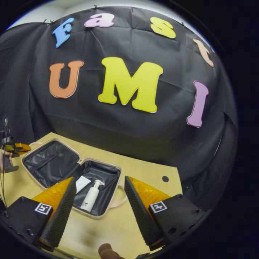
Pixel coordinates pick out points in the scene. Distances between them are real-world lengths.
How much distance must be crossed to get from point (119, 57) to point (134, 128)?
1.698ft

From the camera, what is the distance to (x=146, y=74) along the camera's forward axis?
0.630 metres

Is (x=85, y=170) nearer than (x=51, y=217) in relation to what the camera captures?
No

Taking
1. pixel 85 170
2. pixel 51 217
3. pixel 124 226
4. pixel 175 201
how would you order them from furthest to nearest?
pixel 85 170 → pixel 124 226 → pixel 175 201 → pixel 51 217

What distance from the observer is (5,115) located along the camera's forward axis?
48.6 centimetres

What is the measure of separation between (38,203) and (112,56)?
2.610 feet

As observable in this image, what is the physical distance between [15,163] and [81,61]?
2.725ft

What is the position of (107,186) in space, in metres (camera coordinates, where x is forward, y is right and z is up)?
(0.487, -0.088, -0.297)

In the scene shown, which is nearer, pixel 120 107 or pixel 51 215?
pixel 51 215

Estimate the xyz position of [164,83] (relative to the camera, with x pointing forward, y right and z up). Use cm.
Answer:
(63.6, 22.1, 30.7)

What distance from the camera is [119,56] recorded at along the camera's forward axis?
1.968 feet

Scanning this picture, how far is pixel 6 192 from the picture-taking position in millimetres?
227

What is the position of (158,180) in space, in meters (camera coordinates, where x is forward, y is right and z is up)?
(0.629, 0.187, -0.327)

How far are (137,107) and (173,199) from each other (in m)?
0.648

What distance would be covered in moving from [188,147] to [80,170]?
70.1 centimetres

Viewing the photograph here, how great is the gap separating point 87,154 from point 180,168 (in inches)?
27.42

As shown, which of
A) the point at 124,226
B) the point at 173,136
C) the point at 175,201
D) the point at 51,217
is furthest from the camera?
the point at 173,136

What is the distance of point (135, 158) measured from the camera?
81.9 cm

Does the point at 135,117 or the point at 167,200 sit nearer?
the point at 167,200

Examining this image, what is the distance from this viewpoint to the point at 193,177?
0.831m

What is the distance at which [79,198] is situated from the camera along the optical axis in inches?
15.08

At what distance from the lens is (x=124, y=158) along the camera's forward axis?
765 mm

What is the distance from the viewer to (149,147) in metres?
0.775
